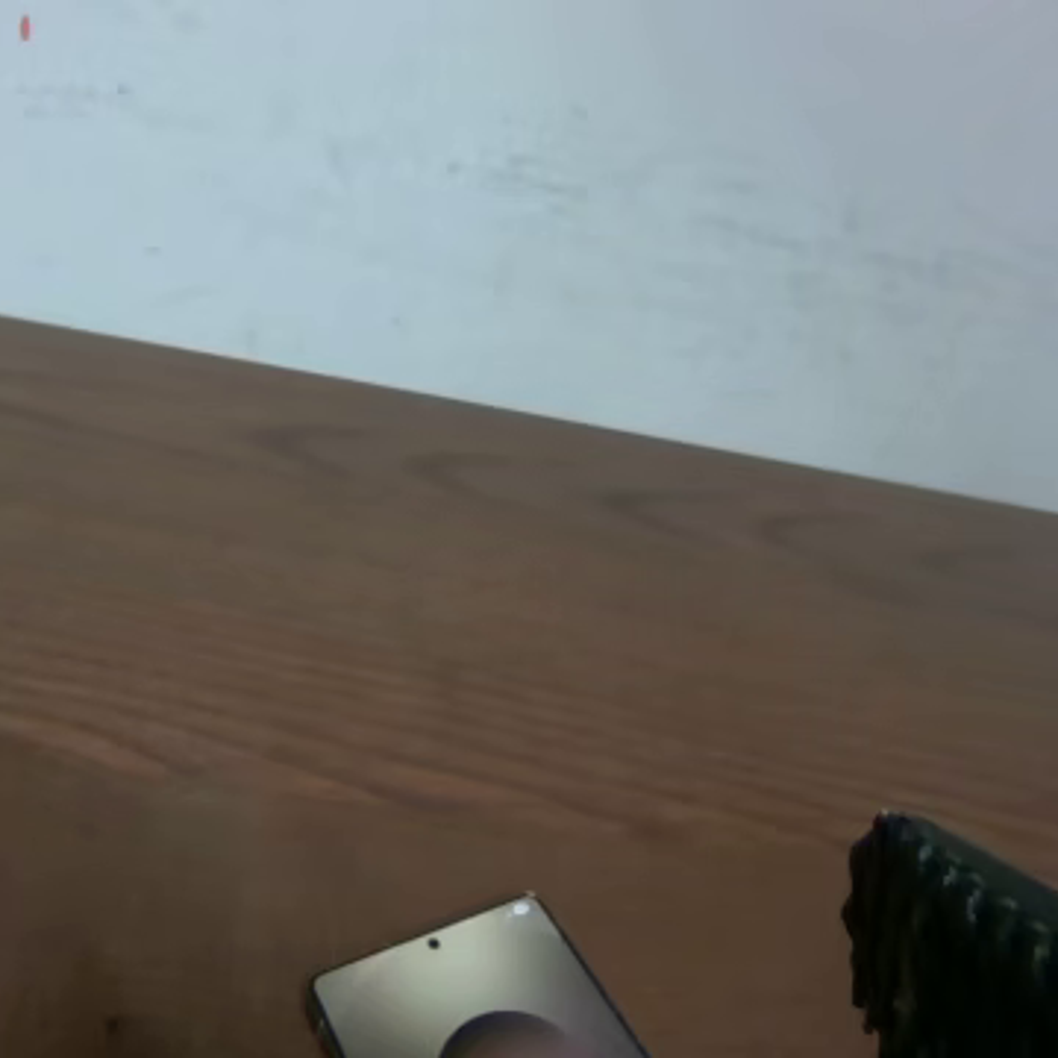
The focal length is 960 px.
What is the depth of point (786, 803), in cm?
36.6
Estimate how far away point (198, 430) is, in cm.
52.6
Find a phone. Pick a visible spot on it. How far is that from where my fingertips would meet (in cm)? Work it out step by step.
Where the fingertips would meet: pixel (398, 868), depth ~ 9.5 cm
Phone: pixel (480, 988), depth ~ 26.3 cm
Forward = object depth - fingertip depth = 26.3 - 9.5 = 16.8 cm
Right of the fingertips ~ 2.1 cm
Down from the fingertips ~ 9.3 cm
Straight-line distance = sqrt(forward**2 + right**2 + down**2) = sqrt(16.8**2 + 2.1**2 + 9.3**2) = 19.3 cm
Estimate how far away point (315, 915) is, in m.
0.284
